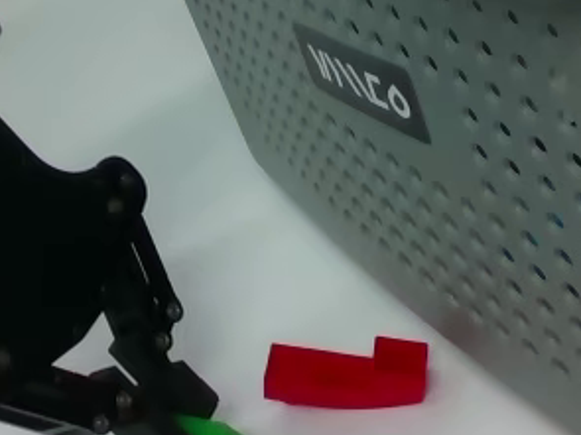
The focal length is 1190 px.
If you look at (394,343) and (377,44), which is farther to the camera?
(394,343)

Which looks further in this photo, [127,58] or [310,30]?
[127,58]

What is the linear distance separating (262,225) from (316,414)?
0.097 m

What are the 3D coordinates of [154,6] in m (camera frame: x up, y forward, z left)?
(0.109, 0.611, 0.070)

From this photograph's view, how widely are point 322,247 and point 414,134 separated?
0.134 m

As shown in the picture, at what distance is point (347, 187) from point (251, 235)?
89 mm

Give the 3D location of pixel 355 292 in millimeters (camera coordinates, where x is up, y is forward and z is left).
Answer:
(-25, 398, -21)

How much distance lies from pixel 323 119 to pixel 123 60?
25.7 cm

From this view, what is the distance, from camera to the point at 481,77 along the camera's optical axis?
0.248 m

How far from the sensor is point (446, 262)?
0.324m

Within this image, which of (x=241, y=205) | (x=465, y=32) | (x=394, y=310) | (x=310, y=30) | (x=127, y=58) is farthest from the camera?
(x=127, y=58)

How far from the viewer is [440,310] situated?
351mm

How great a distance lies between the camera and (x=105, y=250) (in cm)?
30.9

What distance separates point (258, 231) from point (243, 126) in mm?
39

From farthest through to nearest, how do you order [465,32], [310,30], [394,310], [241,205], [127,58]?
[127,58], [241,205], [394,310], [310,30], [465,32]

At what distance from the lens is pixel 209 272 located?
0.429 meters

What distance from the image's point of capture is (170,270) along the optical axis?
437 mm

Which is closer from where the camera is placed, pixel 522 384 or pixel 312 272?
pixel 522 384

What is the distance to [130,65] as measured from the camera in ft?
1.864

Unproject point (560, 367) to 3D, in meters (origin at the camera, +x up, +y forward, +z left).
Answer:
(-0.037, 0.305, -0.066)

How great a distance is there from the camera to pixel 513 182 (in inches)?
10.43

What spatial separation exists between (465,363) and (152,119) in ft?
0.707

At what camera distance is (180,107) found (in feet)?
1.718
